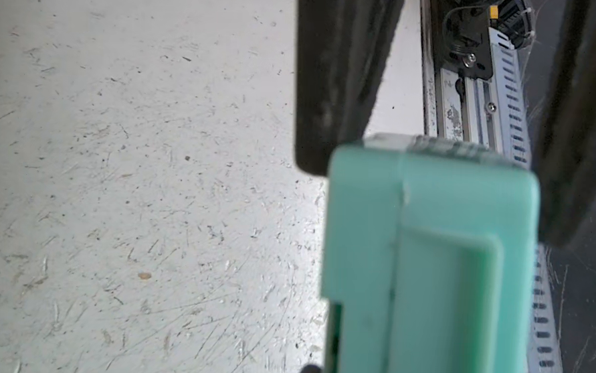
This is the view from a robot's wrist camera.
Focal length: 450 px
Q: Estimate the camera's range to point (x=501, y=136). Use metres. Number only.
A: 0.397
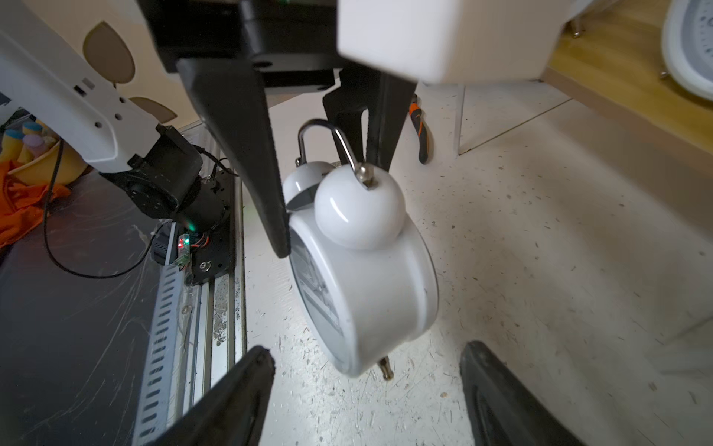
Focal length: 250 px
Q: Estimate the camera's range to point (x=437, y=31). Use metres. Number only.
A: 0.041
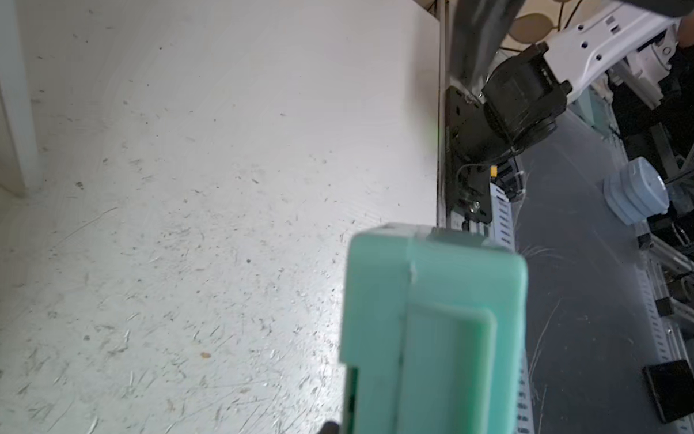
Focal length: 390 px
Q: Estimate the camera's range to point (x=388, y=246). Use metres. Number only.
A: 0.061
